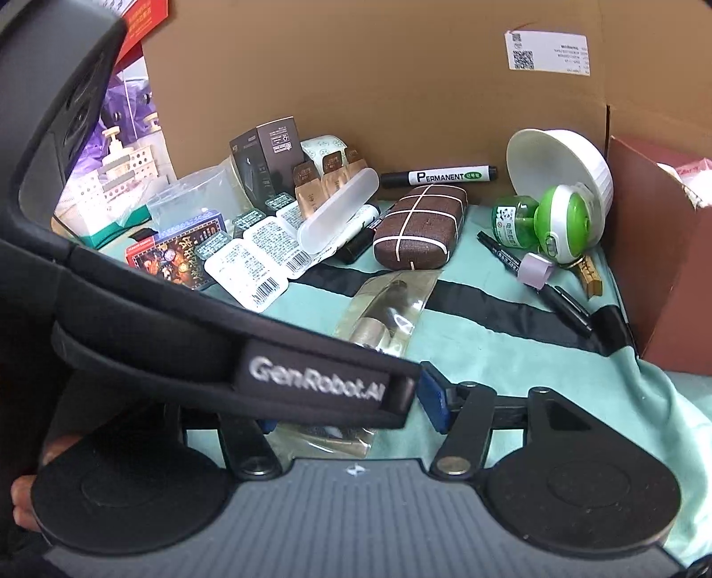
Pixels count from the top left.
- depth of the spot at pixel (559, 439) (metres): 0.06
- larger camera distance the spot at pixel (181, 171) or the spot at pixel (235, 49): spot at pixel (181, 171)
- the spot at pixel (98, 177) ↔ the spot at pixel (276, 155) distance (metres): 0.46
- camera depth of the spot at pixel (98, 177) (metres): 0.48
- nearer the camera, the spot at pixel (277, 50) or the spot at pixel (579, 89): spot at pixel (579, 89)
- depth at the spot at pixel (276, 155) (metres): 0.33
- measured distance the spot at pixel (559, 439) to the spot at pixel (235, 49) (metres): 0.51
